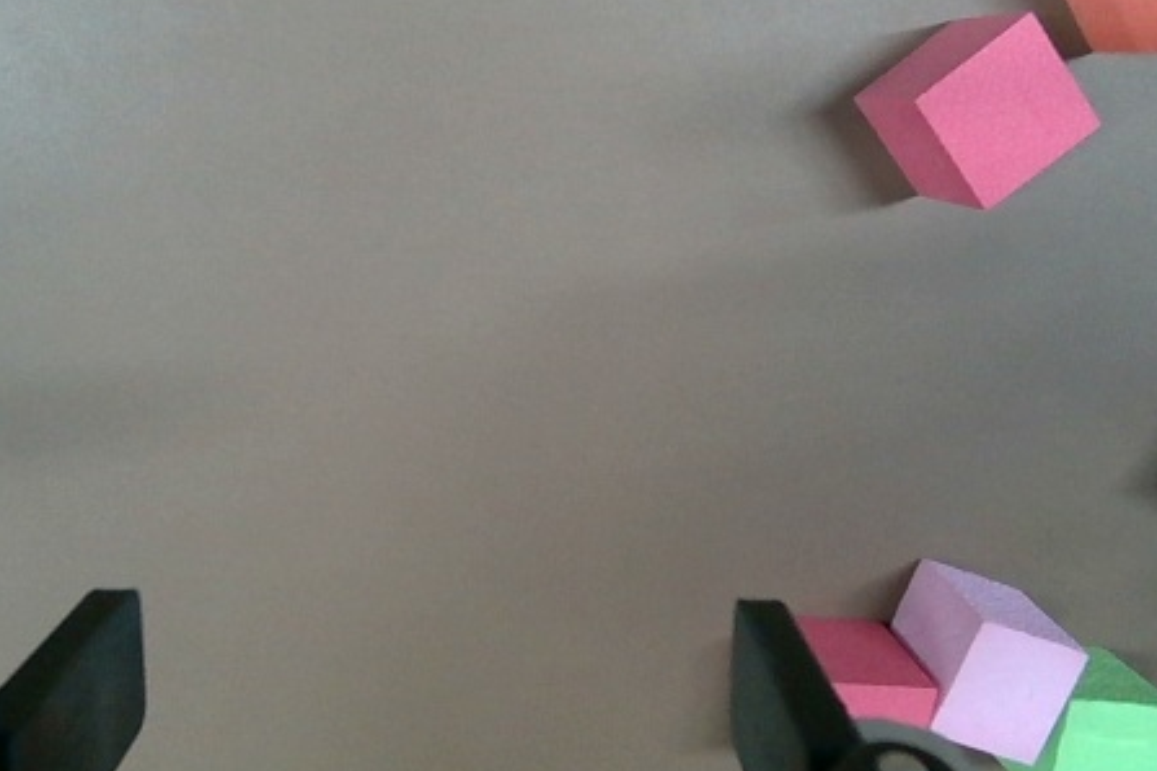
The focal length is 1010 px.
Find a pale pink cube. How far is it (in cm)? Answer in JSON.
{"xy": [1002, 666], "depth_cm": 46.9}
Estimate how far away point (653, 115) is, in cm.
46.3
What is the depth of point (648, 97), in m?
0.461
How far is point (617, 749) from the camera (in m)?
0.529
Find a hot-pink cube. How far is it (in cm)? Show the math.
Pixel: (979, 109)
Endpoints: (901, 165), (1057, 53)
Apparent size = √((1057 − 901)² + (165 − 53)²) = 192 px
True size ≈ 7.9 cm
Distance = focal length × true size ÷ apparent size = 1010 × 7.9 ÷ 192 = 41.6 cm
